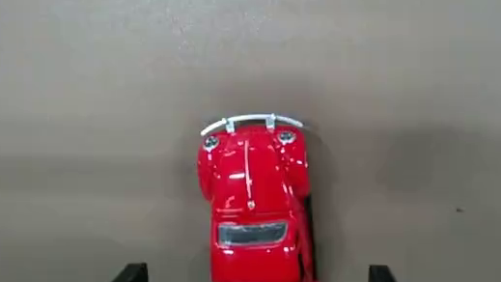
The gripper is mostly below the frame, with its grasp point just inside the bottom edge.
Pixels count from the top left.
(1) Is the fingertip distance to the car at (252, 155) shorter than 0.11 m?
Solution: Yes
